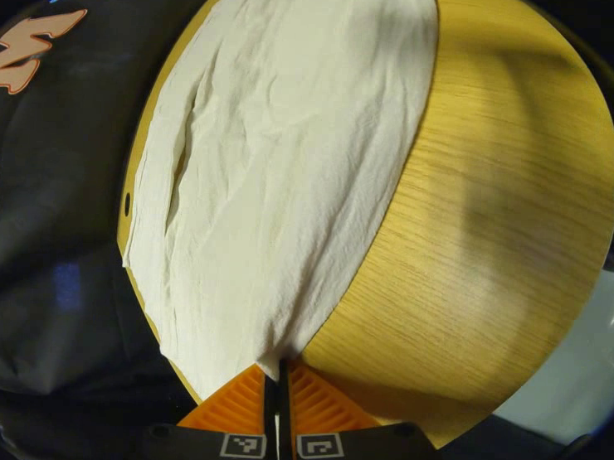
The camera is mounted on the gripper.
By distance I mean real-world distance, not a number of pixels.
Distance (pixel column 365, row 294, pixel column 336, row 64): 12.6 centimetres.
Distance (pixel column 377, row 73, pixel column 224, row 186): 12.8 centimetres.
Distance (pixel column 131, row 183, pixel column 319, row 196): 54.5 centimetres.
